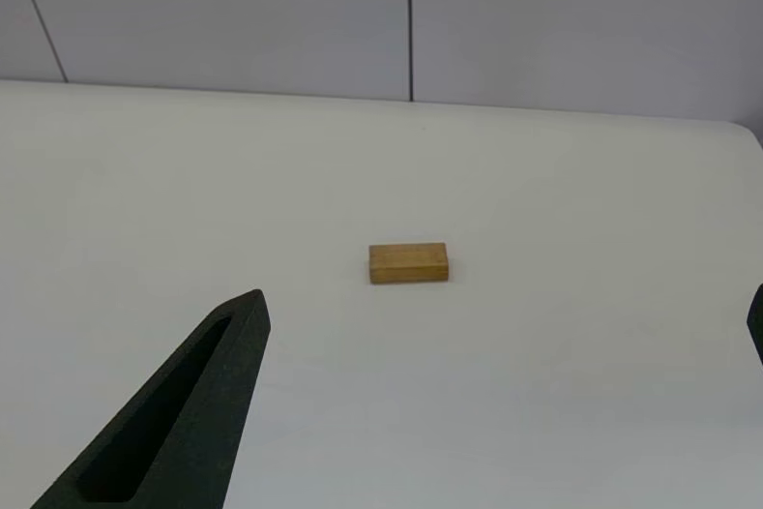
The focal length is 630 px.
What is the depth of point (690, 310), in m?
0.438
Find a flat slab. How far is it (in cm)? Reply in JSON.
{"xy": [407, 263], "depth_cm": 45.1}
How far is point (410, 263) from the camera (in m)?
0.451
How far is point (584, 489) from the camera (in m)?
0.333
